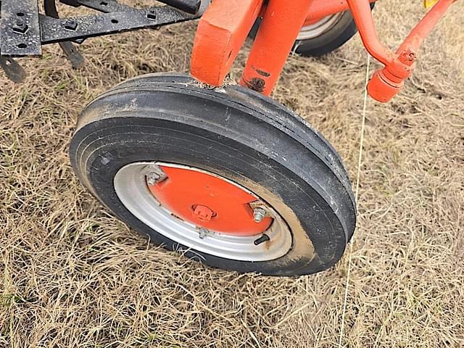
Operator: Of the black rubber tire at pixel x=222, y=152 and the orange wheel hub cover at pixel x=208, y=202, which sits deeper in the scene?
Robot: the orange wheel hub cover
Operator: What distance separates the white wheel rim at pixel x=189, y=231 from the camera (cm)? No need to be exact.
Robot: approx. 198 centimetres
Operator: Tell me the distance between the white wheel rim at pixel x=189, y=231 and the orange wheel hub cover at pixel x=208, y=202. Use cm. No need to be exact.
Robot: approx. 18 centimetres
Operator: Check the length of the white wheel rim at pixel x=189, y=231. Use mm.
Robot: approx. 467 millimetres
